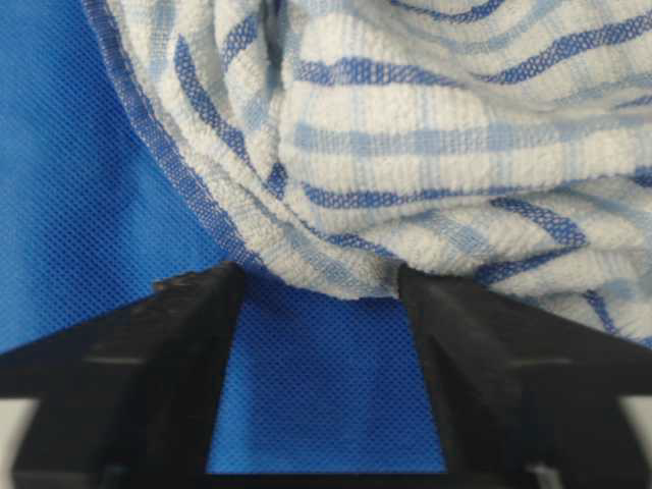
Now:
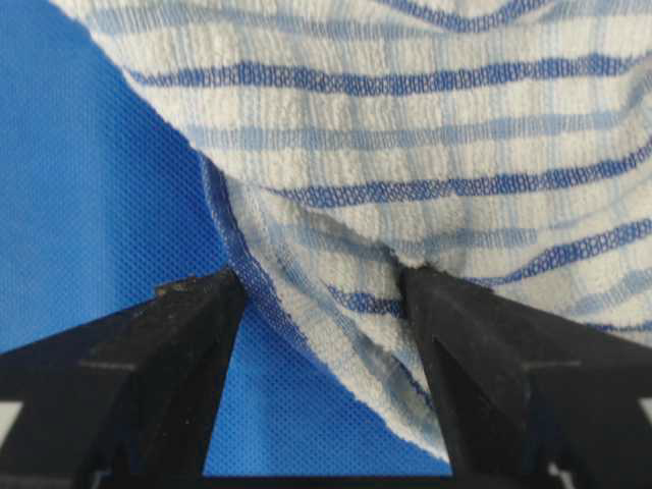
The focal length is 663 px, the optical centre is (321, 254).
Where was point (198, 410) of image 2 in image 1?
on the gripper
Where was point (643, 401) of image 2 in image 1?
on the gripper
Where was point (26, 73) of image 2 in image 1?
out of view
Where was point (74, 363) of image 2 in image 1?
on the gripper
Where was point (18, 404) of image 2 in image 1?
on the gripper
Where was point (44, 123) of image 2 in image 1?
out of view
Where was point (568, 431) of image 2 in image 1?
on the gripper
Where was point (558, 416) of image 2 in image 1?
on the gripper
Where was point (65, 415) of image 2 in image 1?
on the gripper
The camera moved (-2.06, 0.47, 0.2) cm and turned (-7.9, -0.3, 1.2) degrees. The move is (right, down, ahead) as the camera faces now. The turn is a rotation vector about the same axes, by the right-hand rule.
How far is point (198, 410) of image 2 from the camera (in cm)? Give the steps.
In image 1: it moves with the camera, so can't triangulate
Estimated depth ≈ 12.2 cm
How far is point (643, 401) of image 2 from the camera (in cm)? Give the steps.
In image 1: it moves with the camera, so can't triangulate
Estimated depth ≈ 8.0 cm
